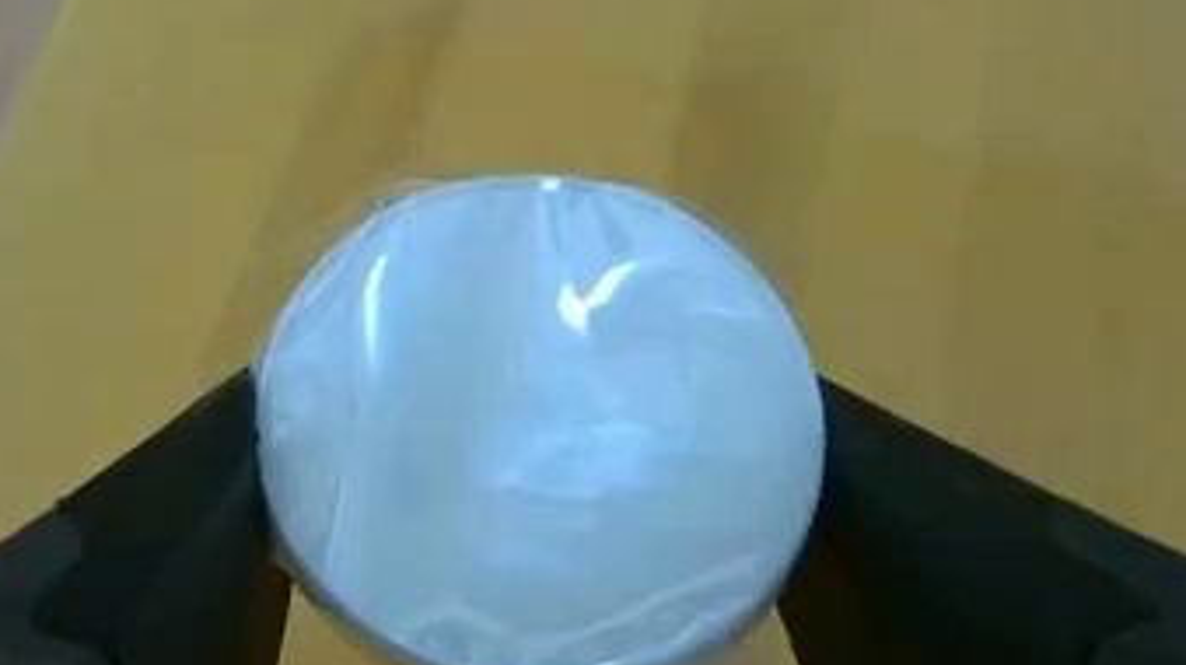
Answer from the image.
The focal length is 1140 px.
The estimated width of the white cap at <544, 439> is 43 mm.
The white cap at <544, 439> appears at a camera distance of 86 mm.
